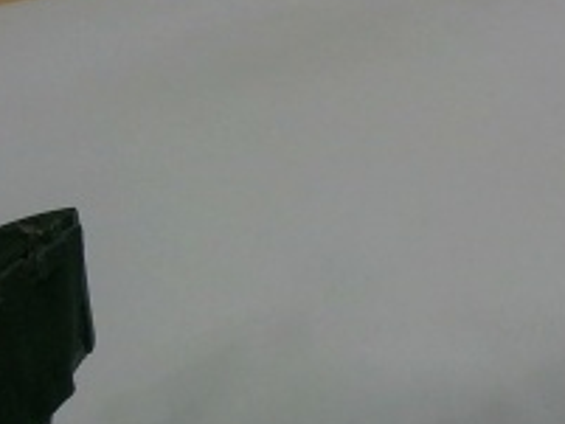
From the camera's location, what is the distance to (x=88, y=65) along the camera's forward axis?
1.000ft

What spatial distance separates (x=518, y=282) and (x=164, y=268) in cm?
11.4

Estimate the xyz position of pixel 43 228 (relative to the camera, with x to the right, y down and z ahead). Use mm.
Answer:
(-32, 2, 84)

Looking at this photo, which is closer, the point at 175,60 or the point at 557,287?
the point at 557,287

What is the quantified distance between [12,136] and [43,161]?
2.5 centimetres

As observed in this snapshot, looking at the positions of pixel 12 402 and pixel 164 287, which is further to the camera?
pixel 164 287

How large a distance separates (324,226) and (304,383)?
0.203 feet

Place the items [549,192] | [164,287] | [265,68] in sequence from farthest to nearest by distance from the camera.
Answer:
[265,68] → [549,192] → [164,287]

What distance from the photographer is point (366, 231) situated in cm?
20.9

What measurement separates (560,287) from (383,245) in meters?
0.058

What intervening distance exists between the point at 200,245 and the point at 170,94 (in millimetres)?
100

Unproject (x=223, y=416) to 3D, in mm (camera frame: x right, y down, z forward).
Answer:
(-15, 54, 162)

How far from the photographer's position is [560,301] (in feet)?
0.593

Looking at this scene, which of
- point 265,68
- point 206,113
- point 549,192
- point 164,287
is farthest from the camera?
point 265,68

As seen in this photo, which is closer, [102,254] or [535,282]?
[535,282]

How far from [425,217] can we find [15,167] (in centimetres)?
16.1

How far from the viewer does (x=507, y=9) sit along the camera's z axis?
12.80 inches

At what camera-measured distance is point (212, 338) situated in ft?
0.593

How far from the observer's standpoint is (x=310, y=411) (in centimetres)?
16.1

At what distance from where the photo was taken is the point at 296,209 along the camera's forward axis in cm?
21.9

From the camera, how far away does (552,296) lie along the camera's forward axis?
0.183 meters

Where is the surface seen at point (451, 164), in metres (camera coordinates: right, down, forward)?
(0.066, -0.019, 0.232)

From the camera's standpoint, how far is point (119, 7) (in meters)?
0.354
